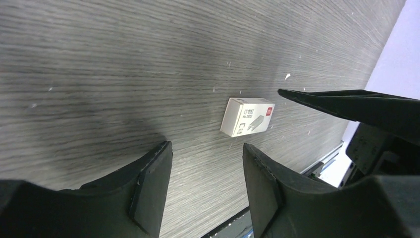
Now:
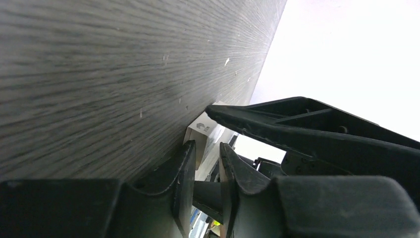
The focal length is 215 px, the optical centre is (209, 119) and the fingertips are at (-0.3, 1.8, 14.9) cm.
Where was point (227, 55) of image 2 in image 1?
[286, 71]
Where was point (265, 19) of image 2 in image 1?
[344, 45]
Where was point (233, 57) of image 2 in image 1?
[296, 74]
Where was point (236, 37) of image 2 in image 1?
[297, 59]
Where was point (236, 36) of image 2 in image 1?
[297, 57]
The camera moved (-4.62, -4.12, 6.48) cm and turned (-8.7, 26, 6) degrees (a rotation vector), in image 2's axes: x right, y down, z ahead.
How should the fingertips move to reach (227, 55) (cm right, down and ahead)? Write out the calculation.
In image 1: (286, 71)
Lens distortion: small
Without the rotation = (286, 71) rotated by (8.7, -26, -6) degrees = (179, 35)
Disparity in x = 179 − 227 = -48 px
Pixels from centre = 179 − 209 = -30 px
Depth = (focal length × move right − pixels from centre × move ahead) ÷ disparity = (215 × (-4.62) − (-30) × 6.48) ÷ (-48) = (-993.3 − (-194.4)) ÷ (-48) = -798.9 ÷ (-48) = 16.6 cm
Right of the camera = (x − centre x) × depth ÷ focal length = (227 − 209) × 16.6 ÷ 215 = 1.4 cm
Down from the camera = (y − centre y) × depth ÷ focal length = (55 − 119) × 16.6 ÷ 215 = -4.9 cm
Offset = (right, down, depth) − fingertips = (1.4, -4.9, 16.6) − (-0.3, 1.8, 14.9) = (1.7, -6.7, 1.7) cm
If I closed now, would that point be between the fingertips? no
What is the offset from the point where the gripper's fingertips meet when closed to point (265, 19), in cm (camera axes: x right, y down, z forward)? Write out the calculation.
In image 1: (344, 45)
Lens distortion: small
Without the rotation = (344, 45) rotated by (8.7, -26, -6) degrees = (228, 12)
Disparity in x = 228 − 265 = -37 px
Pixels from centre = 228 − 209 = 19 px
Depth = (focal length × move right − pixels from centre × move ahead) ÷ disparity = (215 × (-4.62) − 19 × 6.48) ÷ (-37) = (-993.3 − 123.12) ÷ (-37) = -1116.42 ÷ (-37) = 30.2 cm
Right of the camera = (x − centre x) × depth ÷ focal length = (265 − 209) × 30.2 ÷ 215 = 7.9 cm
Down from the camera = (y − centre y) × depth ÷ focal length = (19 − 119) × 30.2 ÷ 215 = -14.0 cm
Offset = (right, down, depth) − fingertips = (7.9, -14.0, 30.2) − (-0.3, 1.8, 14.9) = (8.2, -15.8, 15.3) cm
If I closed now, would that point be between the fingertips? no
